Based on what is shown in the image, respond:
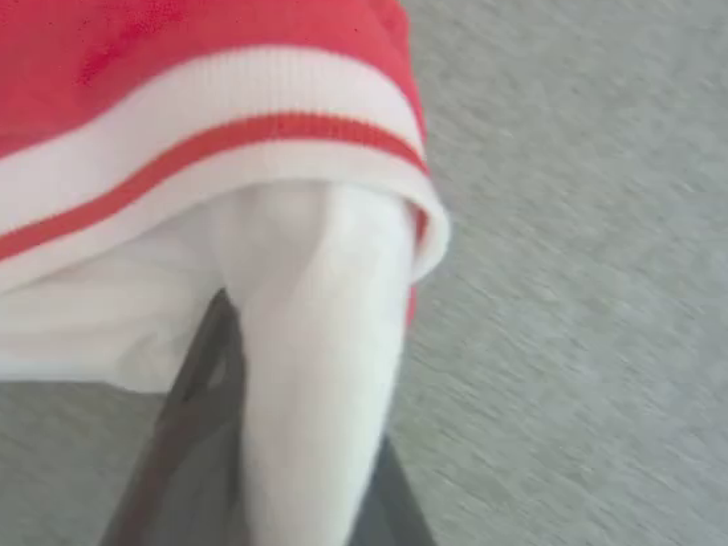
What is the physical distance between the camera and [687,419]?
0.480 feet

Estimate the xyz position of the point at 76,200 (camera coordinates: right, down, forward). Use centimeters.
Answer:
(-4.4, -1.1, 9.6)

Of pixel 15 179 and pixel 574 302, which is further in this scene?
pixel 574 302

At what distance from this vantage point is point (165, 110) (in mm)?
92

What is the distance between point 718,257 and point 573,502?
5.9cm

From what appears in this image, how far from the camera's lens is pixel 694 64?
14.8cm

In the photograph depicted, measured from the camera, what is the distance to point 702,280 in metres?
0.148

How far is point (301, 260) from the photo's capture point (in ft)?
0.276

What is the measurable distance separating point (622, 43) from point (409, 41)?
0.047m

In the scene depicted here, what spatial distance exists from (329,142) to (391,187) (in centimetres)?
1.0

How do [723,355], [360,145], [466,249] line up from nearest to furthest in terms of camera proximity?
[360,145], [466,249], [723,355]

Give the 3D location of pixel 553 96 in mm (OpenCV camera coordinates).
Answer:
(37, -35, 135)

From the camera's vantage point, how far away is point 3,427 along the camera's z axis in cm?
10.2

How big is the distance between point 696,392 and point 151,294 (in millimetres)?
112

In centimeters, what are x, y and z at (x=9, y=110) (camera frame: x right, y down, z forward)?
(-5.4, -2.5, 9.2)

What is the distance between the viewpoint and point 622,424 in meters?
0.141

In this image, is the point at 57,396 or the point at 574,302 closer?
the point at 57,396

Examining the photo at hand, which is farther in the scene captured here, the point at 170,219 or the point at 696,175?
the point at 696,175

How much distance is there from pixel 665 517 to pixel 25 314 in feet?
0.424

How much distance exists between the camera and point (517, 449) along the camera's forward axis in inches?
5.22

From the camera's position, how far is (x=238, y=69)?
0.090 metres

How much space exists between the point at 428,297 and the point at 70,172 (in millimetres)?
68

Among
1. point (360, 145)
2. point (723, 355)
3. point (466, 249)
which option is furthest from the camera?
point (723, 355)
